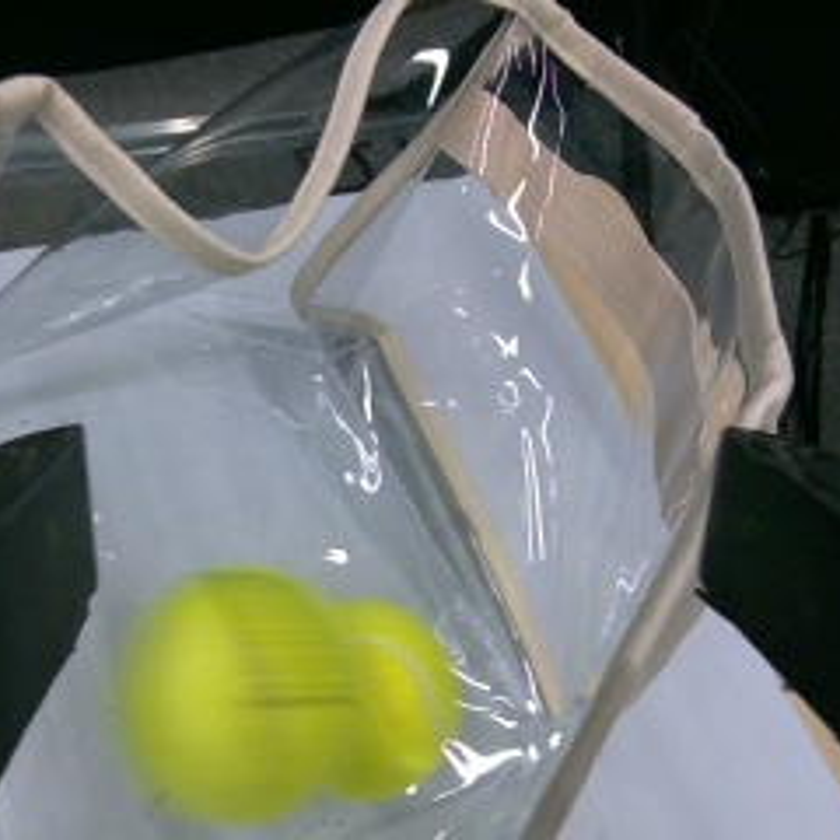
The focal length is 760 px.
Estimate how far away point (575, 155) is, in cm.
26.0
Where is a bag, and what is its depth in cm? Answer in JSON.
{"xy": [404, 369], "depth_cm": 36.6}
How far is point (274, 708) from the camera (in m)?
0.232
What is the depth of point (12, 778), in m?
0.268
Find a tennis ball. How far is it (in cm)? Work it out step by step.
Location: (404, 677)
Edge pixels: (392, 795), (404, 610)
Size in pixels = sqrt((404 - 392)^2 + (795 - 610)^2) = 185 px
Actual size: about 5.9 cm
Distance = focal length * actual size / size in pixels = 760 * 5.9 / 185 = 24.2 cm
